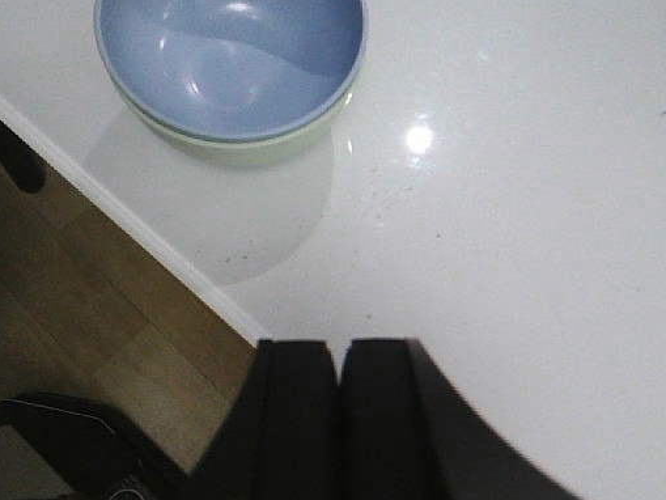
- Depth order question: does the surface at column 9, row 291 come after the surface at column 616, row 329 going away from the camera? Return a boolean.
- true
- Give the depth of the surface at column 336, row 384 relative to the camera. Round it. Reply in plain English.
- The depth is 10 cm.
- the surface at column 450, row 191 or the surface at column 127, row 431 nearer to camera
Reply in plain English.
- The surface at column 450, row 191, it seems.
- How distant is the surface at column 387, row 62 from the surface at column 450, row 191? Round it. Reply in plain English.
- Around 10 cm, point to point.
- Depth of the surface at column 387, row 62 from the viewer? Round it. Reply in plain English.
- Maybe 40 cm.
